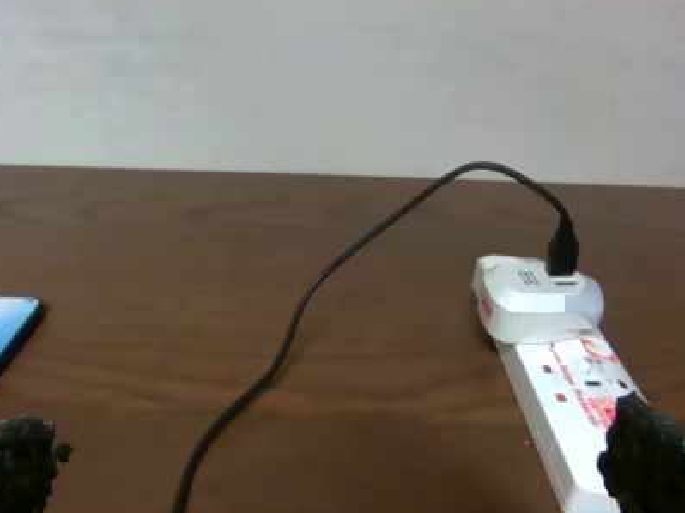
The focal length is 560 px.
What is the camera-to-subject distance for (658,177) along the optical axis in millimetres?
637

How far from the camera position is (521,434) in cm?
31.4

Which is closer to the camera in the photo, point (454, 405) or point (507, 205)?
point (454, 405)

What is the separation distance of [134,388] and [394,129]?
0.393 m

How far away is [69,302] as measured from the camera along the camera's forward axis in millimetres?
394

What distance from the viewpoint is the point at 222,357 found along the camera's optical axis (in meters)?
0.355

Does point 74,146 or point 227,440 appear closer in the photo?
point 227,440

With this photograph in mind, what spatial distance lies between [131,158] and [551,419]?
1.670 feet

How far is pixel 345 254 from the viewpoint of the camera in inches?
17.16

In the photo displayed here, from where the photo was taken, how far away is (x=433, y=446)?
0.305 m

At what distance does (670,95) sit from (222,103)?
18.34 inches

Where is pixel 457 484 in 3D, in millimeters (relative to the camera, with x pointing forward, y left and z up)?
(284, -58, -116)

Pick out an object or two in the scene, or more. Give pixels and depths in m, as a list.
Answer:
- small white adapter (533,299): 0.336 m

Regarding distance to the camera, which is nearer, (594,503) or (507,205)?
(594,503)

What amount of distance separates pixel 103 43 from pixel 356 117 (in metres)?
0.269

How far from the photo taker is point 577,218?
0.549m

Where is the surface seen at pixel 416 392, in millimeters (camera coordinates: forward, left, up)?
(339, -44, -82)

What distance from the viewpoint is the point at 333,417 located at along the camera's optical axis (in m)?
0.317
